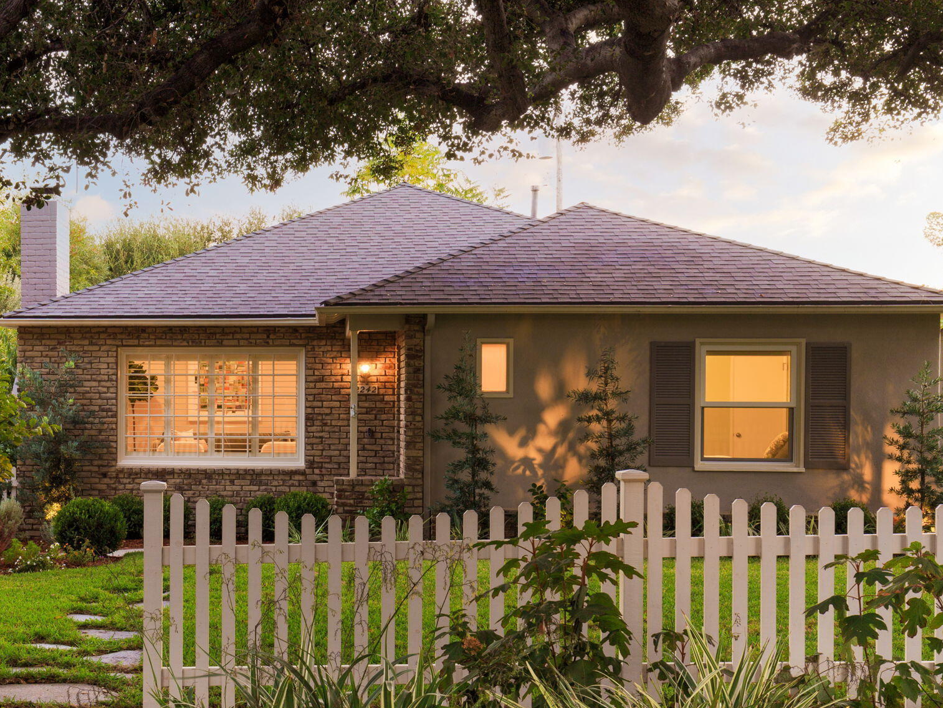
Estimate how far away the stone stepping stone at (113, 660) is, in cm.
552.0
